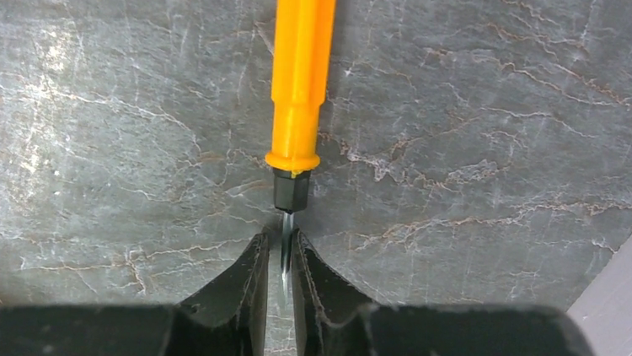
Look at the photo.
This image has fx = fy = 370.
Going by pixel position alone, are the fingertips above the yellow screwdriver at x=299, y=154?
No
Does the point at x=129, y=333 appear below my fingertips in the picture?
Yes
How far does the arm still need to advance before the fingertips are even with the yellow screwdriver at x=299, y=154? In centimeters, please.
~1.1 cm
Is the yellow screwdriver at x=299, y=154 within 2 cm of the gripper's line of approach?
No
